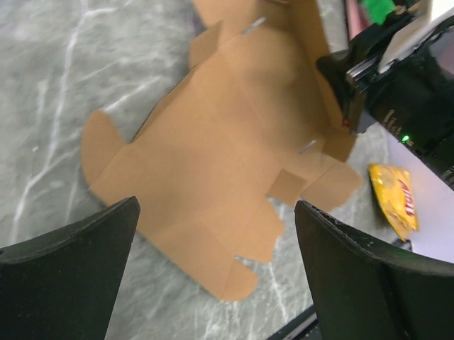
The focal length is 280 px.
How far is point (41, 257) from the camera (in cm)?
7.3
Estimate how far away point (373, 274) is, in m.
0.069
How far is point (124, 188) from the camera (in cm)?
23.8
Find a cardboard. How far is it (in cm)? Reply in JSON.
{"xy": [248, 131], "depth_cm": 33.6}
